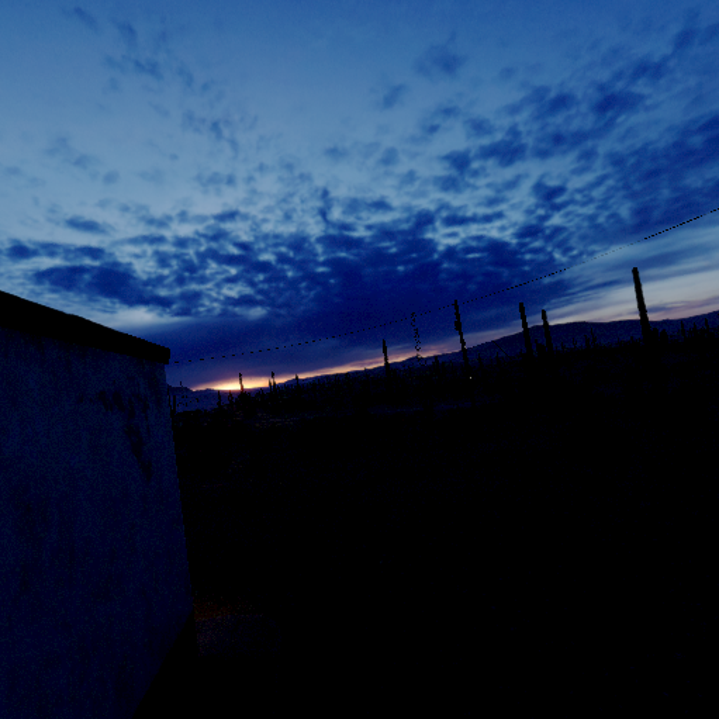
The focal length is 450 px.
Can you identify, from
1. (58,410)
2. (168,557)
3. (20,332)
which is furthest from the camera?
(168,557)

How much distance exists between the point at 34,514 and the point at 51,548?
1.24 ft

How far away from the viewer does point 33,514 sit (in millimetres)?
3592

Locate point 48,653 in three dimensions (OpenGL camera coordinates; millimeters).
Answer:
(-2544, -2359, -3545)

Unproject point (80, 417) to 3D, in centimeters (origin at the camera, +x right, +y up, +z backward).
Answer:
(-293, -59, -455)

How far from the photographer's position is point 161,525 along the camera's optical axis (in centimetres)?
633

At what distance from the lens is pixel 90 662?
162 inches

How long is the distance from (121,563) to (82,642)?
102cm

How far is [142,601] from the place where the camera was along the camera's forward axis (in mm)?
5398

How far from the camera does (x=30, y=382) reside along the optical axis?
3796 mm

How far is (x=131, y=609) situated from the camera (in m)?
5.07

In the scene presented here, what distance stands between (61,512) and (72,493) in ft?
0.83

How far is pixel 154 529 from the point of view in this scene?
6.06 meters

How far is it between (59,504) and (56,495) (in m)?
0.09

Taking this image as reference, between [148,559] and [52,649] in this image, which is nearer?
[52,649]

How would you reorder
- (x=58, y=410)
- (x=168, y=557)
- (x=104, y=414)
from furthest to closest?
(x=168, y=557), (x=104, y=414), (x=58, y=410)

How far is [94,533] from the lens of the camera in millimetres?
4508

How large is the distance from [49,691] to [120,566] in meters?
1.50

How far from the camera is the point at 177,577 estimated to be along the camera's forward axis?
6719 millimetres

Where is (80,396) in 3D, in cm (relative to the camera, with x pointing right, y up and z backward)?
(-296, -38, -461)

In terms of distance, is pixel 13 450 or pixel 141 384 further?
pixel 141 384

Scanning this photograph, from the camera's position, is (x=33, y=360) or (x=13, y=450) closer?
(x=13, y=450)

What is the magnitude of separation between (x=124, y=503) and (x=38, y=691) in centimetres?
211
